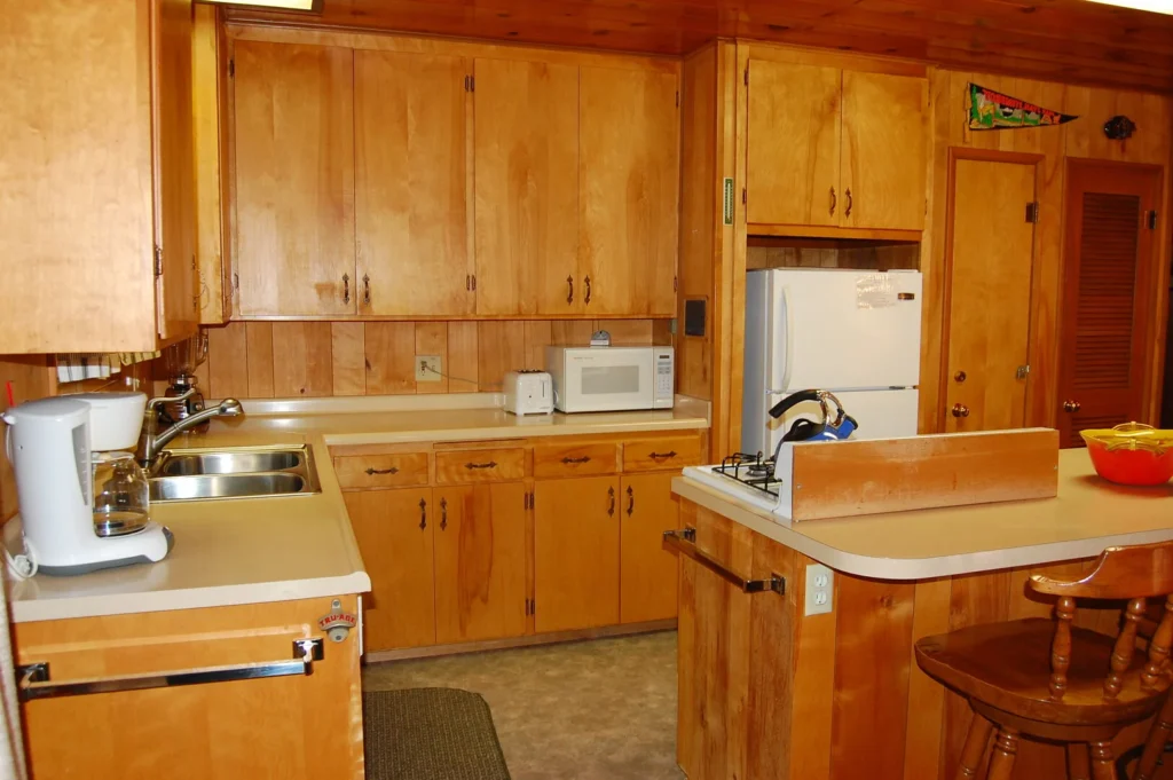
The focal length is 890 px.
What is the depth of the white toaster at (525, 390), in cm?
379.3
